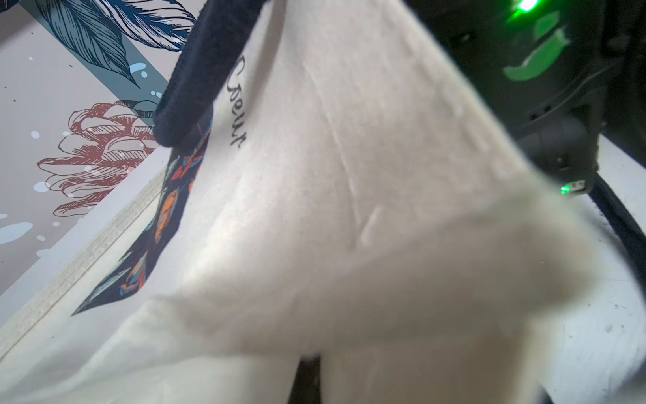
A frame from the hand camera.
- Quick one: depth of point <225, 19>? Tell me briefly.
- Estimated at 74 mm.
- depth from camera for point <579, 304>
Answer in a sentence.
- That's 180 mm.
- Less than 110 mm from the camera: is that where point <618, 380> is?
- no
- Are the camera and point <38, 270> separated by more than 200 mm?
- yes
- What's the distance to point <47, 258> from the camera position? Tell me briefly.
- Roughly 441 mm.
- How far back from the lens is point <68, 4>? Answer in a sentence.
- It's roughly 400 mm from the lens.
- Point <53, 44> is how far from the camera? Tell me briefly.
- Looks like 404 mm.
- Judging from the image, how far is point <38, 270> from point <579, 304>? Tell me briefly.
- 690 mm
